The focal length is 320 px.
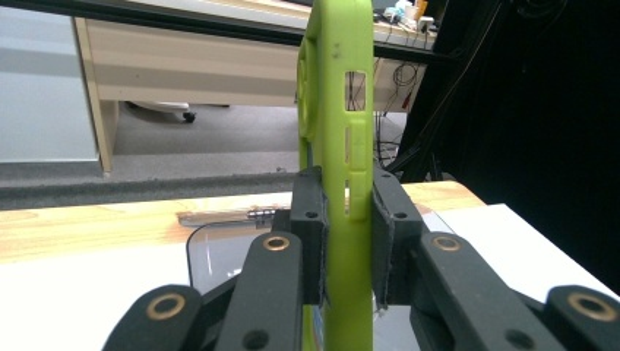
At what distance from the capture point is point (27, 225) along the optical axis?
0.336m

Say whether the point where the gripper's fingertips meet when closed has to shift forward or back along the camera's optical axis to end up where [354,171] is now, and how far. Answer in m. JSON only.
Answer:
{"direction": "back", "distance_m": 0.021}

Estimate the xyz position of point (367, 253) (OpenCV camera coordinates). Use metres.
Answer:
(0.017, 0.023, 0.093)

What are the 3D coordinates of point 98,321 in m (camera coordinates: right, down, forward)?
(-0.172, 0.118, 0.255)

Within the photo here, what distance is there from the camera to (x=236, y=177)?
1.505 metres

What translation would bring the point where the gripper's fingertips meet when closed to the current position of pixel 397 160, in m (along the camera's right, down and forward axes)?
(0.407, -0.082, 1.427)

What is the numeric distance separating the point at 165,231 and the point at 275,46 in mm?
1082

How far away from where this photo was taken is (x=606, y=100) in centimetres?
100.0

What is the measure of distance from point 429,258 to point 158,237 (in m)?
0.348

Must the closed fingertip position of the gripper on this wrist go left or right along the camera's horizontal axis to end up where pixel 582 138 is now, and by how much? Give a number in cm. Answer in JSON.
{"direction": "right", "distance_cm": 91.2}

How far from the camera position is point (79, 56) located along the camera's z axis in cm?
105.3

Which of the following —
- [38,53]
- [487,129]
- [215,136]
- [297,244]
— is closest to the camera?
[297,244]

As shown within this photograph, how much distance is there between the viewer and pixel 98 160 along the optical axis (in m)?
1.288

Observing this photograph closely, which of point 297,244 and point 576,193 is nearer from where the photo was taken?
point 297,244

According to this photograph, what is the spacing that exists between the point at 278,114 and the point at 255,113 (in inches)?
6.34

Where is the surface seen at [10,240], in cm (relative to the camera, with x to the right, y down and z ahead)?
(-30.2, 6.5, 31.8)

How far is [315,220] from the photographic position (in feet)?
0.254

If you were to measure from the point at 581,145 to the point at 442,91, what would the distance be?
1.695 ft

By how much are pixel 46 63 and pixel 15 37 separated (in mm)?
92

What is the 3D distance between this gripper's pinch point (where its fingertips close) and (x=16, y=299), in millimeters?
301

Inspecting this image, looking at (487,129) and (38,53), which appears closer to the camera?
(38,53)

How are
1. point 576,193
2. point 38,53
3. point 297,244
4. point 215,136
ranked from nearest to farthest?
point 297,244 → point 38,53 → point 576,193 → point 215,136

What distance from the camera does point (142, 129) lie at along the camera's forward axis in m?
1.670

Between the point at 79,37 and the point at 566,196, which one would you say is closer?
the point at 79,37

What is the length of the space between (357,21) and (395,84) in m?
1.595

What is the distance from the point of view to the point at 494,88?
1.321 m

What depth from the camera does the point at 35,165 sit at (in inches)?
47.30
